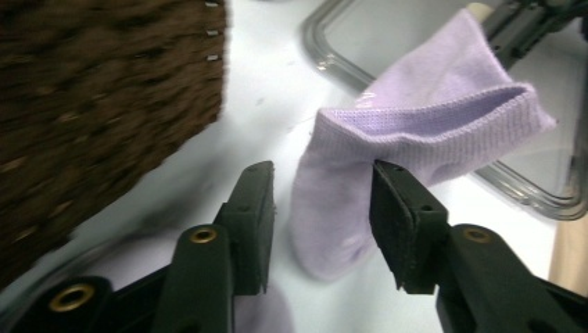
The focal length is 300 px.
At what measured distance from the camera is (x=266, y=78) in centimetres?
16.8

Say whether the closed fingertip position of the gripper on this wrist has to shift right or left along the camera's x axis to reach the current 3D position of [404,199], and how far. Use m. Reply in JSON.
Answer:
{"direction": "right", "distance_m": 0.017}

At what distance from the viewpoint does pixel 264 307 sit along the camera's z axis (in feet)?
0.39

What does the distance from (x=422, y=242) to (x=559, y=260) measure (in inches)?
6.00

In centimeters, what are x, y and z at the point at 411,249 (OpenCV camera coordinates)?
(2.6, 1.8, 6.7)

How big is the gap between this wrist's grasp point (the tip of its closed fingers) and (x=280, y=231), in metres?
0.03

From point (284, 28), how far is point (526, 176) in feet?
0.57

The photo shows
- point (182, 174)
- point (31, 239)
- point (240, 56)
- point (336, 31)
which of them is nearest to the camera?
point (31, 239)

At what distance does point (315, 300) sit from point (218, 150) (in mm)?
79

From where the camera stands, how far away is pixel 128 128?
100mm

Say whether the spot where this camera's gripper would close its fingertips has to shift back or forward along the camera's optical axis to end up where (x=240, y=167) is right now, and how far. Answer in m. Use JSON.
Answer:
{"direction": "forward", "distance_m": 0.027}

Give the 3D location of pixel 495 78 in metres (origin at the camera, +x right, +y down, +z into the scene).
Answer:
(0.067, -0.029, 0.099)

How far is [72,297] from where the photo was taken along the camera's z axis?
5.2 centimetres

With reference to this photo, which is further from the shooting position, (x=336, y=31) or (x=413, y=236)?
(x=336, y=31)

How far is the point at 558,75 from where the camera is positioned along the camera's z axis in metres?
0.24

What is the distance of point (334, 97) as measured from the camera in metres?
0.17

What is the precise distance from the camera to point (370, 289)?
13.1 cm

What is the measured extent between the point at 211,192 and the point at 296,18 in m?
0.13

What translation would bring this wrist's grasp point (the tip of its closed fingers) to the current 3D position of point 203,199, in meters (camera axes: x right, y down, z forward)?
(-0.049, 0.007, 0.017)

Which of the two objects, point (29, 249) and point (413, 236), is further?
point (29, 249)

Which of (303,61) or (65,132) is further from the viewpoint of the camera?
(303,61)

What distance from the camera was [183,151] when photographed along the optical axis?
137 mm

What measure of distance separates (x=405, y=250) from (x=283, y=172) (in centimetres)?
8.4

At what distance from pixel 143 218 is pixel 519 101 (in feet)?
0.44

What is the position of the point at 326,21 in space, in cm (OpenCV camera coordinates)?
(2.1, -9.7, 20.1)

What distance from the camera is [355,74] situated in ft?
0.61

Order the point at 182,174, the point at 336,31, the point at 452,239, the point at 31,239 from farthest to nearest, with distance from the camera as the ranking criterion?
1. the point at 336,31
2. the point at 182,174
3. the point at 31,239
4. the point at 452,239
